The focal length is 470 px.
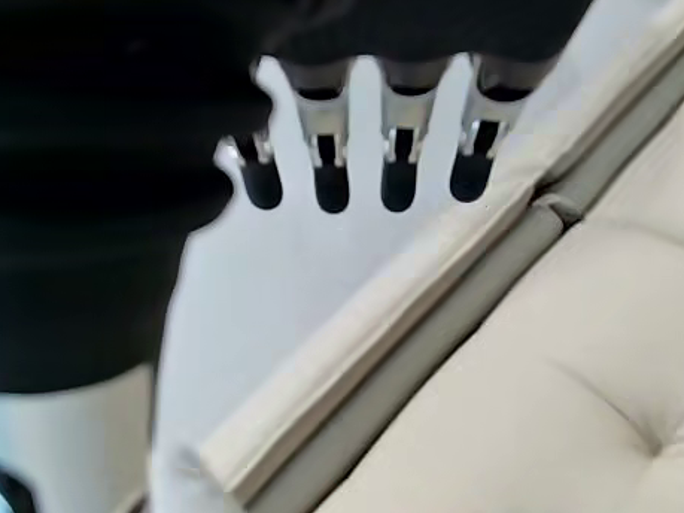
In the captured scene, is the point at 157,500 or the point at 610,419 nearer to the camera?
the point at 157,500

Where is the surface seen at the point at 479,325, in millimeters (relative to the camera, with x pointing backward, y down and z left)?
(-525, 79, -157)

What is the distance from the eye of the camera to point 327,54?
0.080m

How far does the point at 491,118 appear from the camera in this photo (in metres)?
0.147

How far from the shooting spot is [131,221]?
6.1 centimetres

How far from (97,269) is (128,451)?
1.43 inches

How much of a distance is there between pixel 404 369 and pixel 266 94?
1.509 feet

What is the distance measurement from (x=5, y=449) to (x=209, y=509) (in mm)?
56

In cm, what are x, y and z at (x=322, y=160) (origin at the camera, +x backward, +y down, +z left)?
(-18.9, -3.8, 0.7)

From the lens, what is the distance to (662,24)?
652mm

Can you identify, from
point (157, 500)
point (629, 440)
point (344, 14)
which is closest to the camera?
point (344, 14)

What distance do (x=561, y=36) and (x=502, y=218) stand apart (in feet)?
1.648

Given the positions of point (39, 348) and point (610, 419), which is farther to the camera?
point (610, 419)

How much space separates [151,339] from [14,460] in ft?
0.087

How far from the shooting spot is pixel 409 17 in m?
0.073

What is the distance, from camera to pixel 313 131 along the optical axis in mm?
171

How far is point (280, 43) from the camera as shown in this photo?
2.83 inches

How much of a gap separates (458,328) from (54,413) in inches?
18.92

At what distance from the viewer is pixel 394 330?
503 millimetres

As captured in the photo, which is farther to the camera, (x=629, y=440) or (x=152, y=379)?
(x=629, y=440)

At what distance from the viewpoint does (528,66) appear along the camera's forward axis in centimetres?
9.3

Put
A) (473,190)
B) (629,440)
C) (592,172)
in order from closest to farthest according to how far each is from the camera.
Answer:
(473,190), (629,440), (592,172)

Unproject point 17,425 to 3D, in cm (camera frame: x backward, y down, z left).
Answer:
(-7.0, 2.5, 4.7)
